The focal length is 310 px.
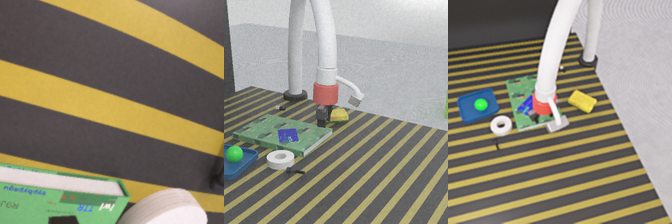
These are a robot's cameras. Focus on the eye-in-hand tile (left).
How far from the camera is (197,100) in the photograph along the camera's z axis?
18.7 centimetres

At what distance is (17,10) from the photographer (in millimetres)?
126

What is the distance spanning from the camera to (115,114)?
0.556 feet

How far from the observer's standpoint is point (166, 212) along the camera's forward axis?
196mm

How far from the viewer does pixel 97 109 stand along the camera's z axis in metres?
0.16

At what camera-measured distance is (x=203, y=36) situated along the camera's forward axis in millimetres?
169
